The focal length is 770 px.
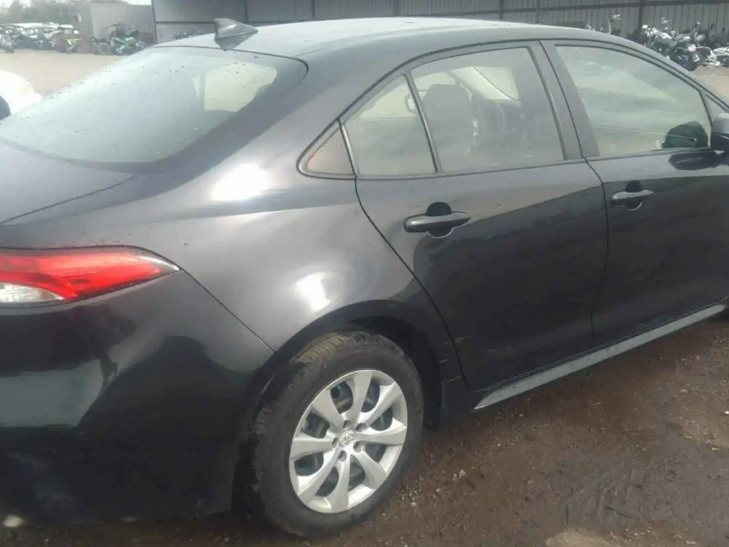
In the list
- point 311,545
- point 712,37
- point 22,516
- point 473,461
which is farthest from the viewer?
point 712,37

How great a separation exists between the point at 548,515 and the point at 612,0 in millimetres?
32415

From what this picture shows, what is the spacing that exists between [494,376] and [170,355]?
4.33 feet

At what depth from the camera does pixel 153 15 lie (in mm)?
47527

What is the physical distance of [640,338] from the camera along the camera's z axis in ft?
11.4

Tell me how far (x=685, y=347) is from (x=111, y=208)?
3.13 metres

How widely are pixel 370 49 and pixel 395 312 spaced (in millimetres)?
913

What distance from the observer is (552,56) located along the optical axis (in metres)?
3.11

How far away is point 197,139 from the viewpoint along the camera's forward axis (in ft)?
7.58

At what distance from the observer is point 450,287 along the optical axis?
8.56ft

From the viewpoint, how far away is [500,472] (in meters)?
2.94

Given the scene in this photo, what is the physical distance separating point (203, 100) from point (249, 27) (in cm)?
75

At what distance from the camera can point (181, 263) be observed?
2060mm

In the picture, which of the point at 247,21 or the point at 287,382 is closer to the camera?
the point at 287,382

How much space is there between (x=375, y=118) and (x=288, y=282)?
2.22 ft

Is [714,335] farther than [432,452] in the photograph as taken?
Yes

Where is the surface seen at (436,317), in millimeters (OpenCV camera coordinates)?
(243, 149, 2609)

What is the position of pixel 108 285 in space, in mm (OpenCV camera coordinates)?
(-661, 30, 1985)

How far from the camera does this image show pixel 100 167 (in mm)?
2286

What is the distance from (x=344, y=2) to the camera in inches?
1625

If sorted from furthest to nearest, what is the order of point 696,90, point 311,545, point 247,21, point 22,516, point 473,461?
point 247,21, point 696,90, point 473,461, point 311,545, point 22,516

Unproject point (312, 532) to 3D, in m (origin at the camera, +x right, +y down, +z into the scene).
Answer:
(-0.17, 0.84, 2.47)

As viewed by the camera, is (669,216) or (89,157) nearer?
(89,157)
